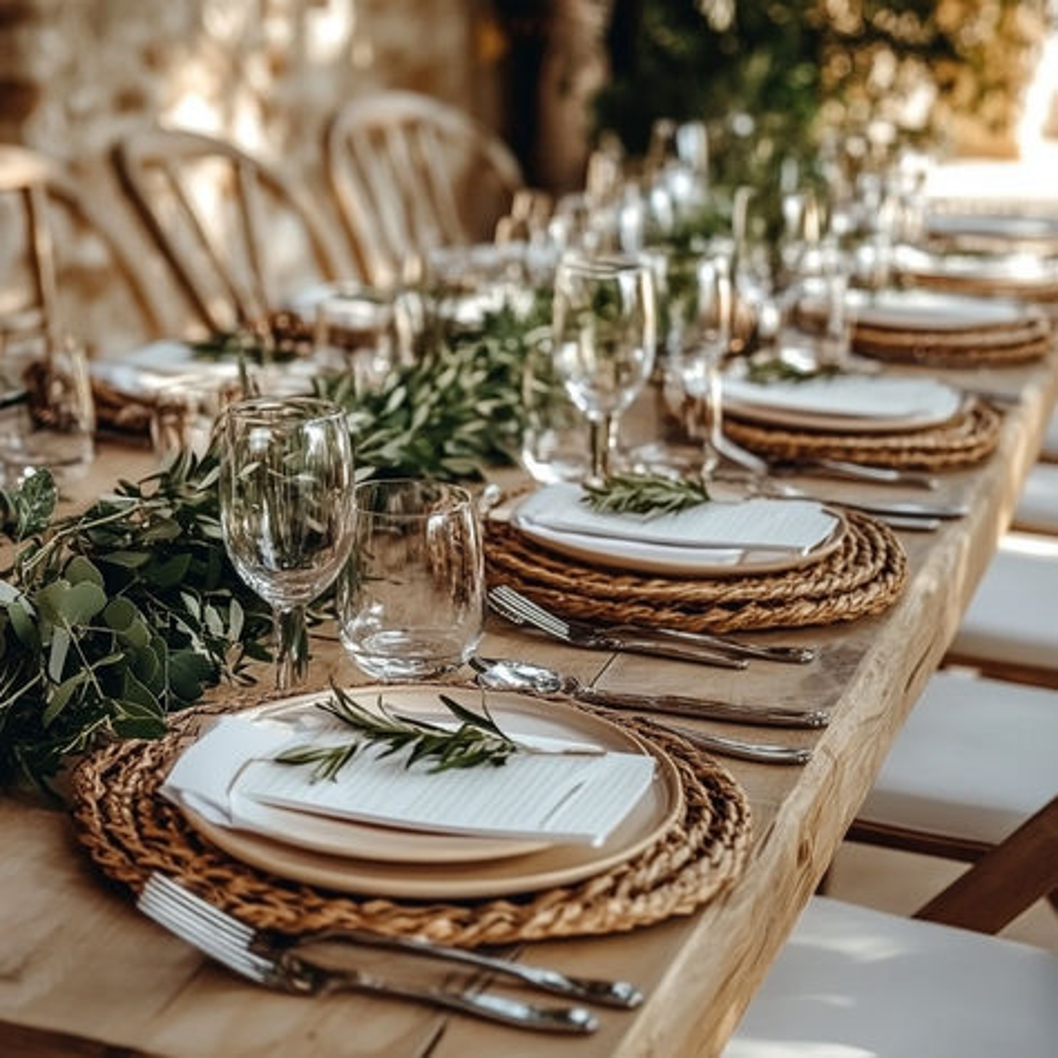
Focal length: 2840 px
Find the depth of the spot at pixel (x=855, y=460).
Maybe 2.249 meters.

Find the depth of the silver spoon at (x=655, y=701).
Maybe 1.655 meters.

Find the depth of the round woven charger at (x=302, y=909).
Maybe 1.373 meters.

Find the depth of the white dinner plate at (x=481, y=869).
Maybe 1.405 meters.

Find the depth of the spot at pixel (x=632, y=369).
Maybe 2.096 meters.

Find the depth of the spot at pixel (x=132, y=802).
Maybe 1.477 meters.

